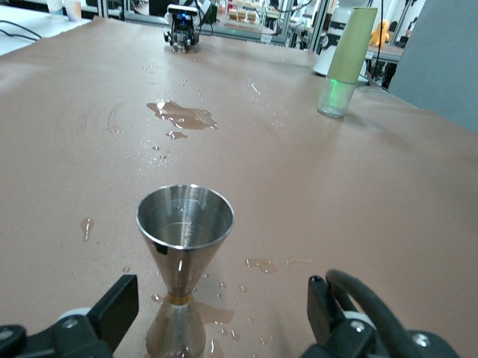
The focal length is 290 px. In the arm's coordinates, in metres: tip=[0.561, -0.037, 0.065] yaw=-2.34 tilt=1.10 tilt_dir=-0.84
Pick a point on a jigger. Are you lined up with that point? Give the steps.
Jigger: pixel (184, 250)
Where the gripper would land if it went straight down: (223, 291)
Error right in the picture ≈ -0.020 m
Error up in the picture ≈ -0.015 m, ignoring height (the point only appears above the landing spot because of the viewpoint)
Picture right, in the arm's axes = (cos(yaw), sin(yaw)) = (cos(-2.34), sin(-2.34)) = (-0.696, -0.718)
Picture up, in the arm's axes = (-sin(yaw), cos(yaw)) = (0.718, -0.696)
Move = error right × picture right + error up × picture up = -0.020 × (-0.696, -0.718) + (-0.015) × (0.718, -0.696) = (0.003, 0.025) m
Target = tip + move = (0.561, -0.037) + (0.003, 0.025) = (0.564, -0.012) m
Distance to move = √(0.003² + 0.025²) = 0.025 m
Lined up (within 0.02 m)? 0.025 ≥ 0.02, so no
